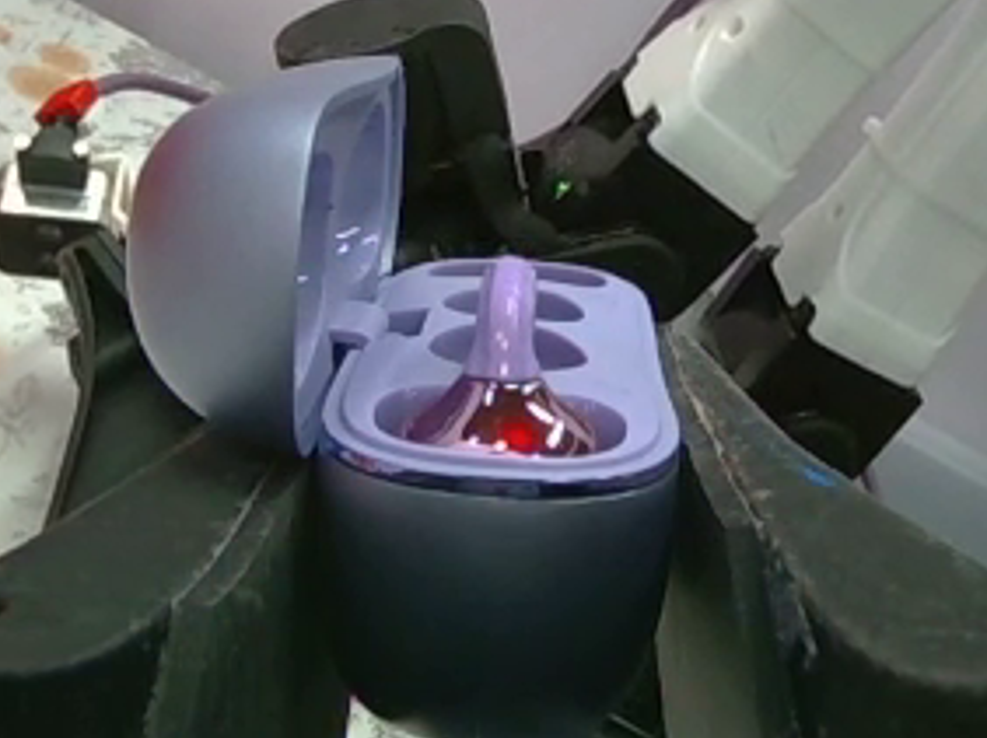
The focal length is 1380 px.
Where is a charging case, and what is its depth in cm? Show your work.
Location: (495, 578)
Edges: (248, 87), (622, 695)
Apparent size = sqrt((622 - 248)^2 + (695 - 87)^2) = 714 px
Actual size ≈ 5.3 cm
Distance = focal length * actual size / apparent size = 1380 * 5.3 / 714 = 10.2 cm
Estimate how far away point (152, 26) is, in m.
0.86
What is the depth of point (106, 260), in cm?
43.4
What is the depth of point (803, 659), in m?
0.07
